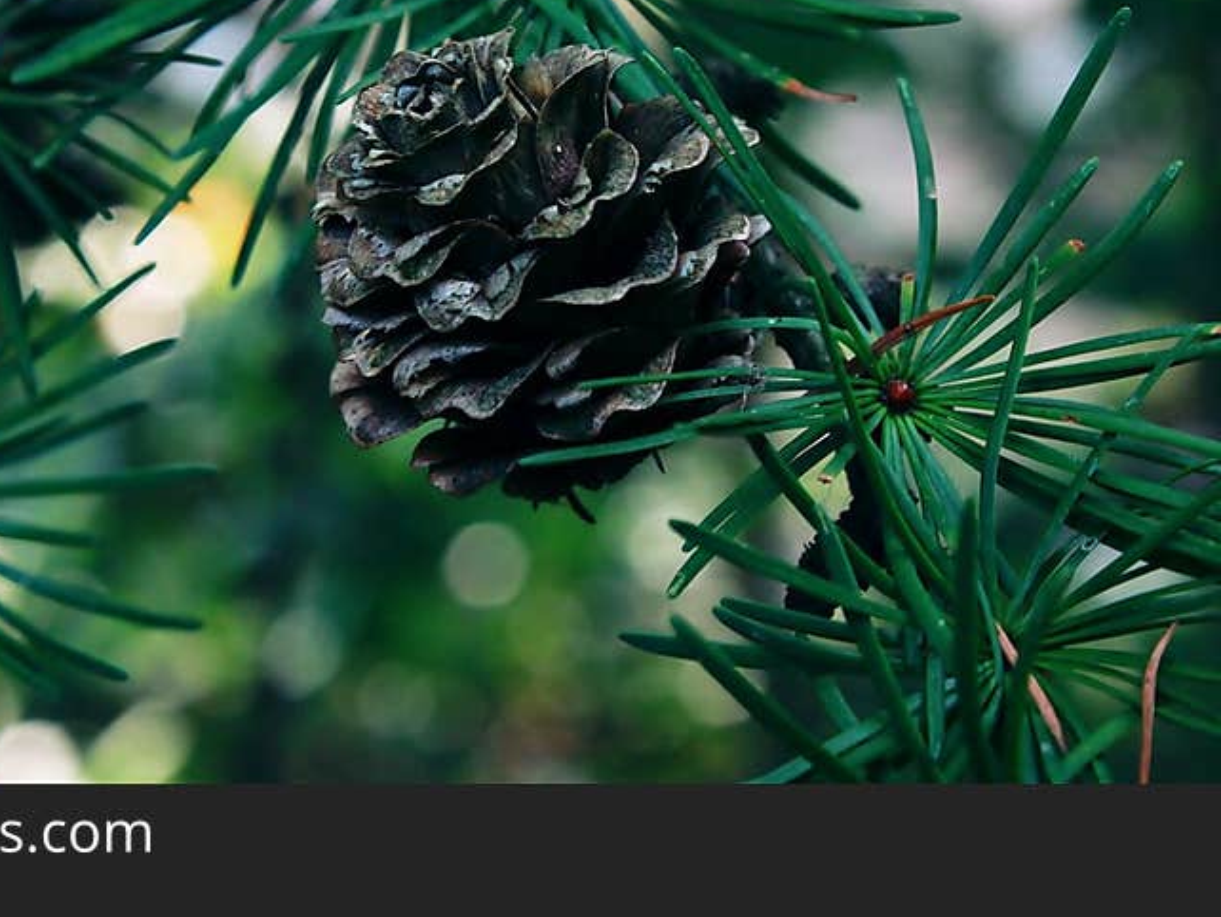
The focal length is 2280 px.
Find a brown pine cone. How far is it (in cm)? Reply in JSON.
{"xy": [523, 265], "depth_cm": 14.0}
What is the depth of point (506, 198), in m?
0.144
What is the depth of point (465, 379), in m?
0.141
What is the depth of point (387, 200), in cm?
14.5
